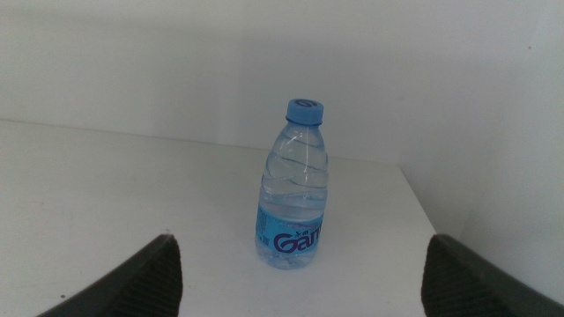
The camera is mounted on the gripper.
Report fingertip-to-bottle at pixel (293,196) range.
Answer:
237 mm.
